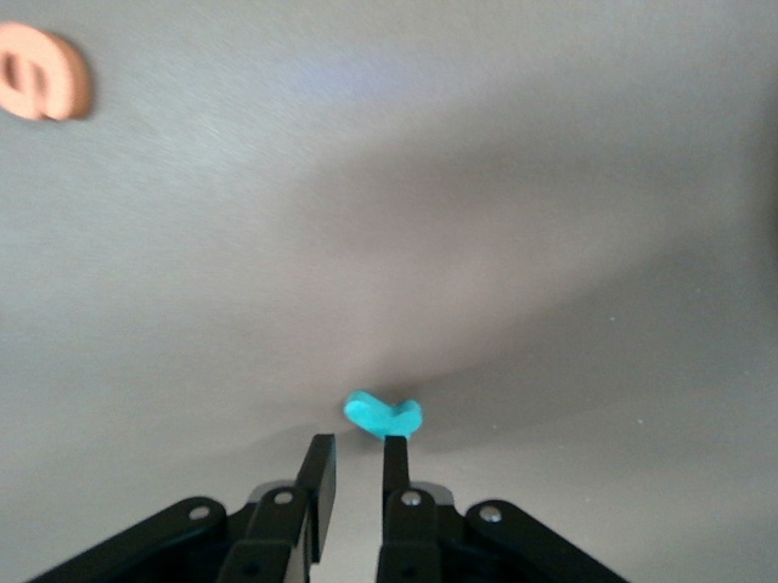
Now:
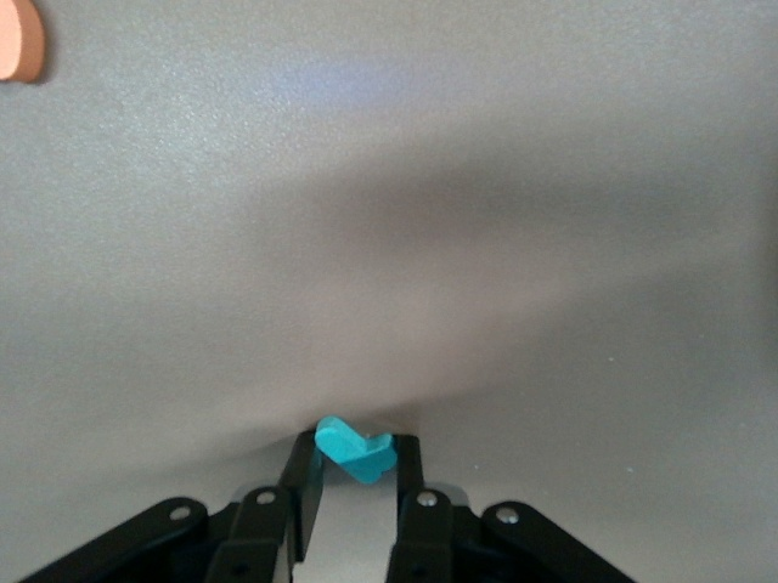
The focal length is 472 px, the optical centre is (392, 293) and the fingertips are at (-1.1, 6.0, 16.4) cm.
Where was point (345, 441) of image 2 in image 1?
[373, 411]
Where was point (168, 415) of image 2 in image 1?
[215, 398]
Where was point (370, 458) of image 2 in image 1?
[396, 423]
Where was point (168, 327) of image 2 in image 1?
[210, 319]
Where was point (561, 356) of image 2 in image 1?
[566, 320]
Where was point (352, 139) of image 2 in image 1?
[355, 138]
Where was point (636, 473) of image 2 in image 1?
[646, 423]
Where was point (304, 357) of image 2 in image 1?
[331, 337]
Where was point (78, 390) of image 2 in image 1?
[137, 380]
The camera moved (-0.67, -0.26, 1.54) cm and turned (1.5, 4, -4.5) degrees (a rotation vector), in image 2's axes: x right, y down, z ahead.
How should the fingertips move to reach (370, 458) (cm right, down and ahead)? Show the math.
In image 1: (396, 423)
Lens distortion: small
Without the rotation = (396, 423) rotated by (-1.5, -4, 4.5) degrees = (352, 435)
Parallax in y = 435 - 458 = -23 px
Pixels from centre = 435 - 293 = 142 px
Depth = (focal length * move down - pixels from centre * move ahead) / parallax = (472 * (-0.26) - 142 * 1.54) / (-23) = (-122.72 - 218.68) / (-23) = -341.4 / (-23) = 14.8 cm
Right of the camera = (x - centre x) * depth / focal length = (370 - 392) * 14.8 / 472 = -0.7 cm
Down from the camera = (y - centre y) * depth / focal length = (458 - 293) * 14.8 / 472 = 5.2 cm
From the fingertips = (right, down, depth) - fingertips = (-0.7, 5.2, 14.8) - (-1.1, 6.0, 16.4) = (0.4, -0.8, -1.6) cm
Would closing now pinch that exact spot? yes
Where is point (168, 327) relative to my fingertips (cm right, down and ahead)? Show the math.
In image 1: (210, 319)
Lens distortion: small
Without the rotation = (210, 319) rotated by (-1.5, -4, 4.5) degrees = (169, 316)
Parallax in y = 316 - 327 = -11 px
Pixels from centre = 316 - 293 = 23 px
Depth = (focal length * move down - pixels from centre * move ahead) / parallax = (472 * (-0.26) - 23 * 1.54) / (-11) = (-122.72 - 35.42) / (-11) = -158.14 / (-11) = 14.4 cm
Right of the camera = (x - centre x) * depth / focal length = (168 - 392) * 14.4 / 472 = -6.8 cm
Down from the camera = (y - centre y) * depth / focal length = (327 - 293) * 14.4 / 472 = 1.0 cm
From the fingertips = (right, down, depth) - fingertips = (-6.8, 1.0, 14.4) - (-1.1, 6.0, 16.4) = (-5.7, -5.0, -2.0) cm
Would closing now pinch that exact spot? no
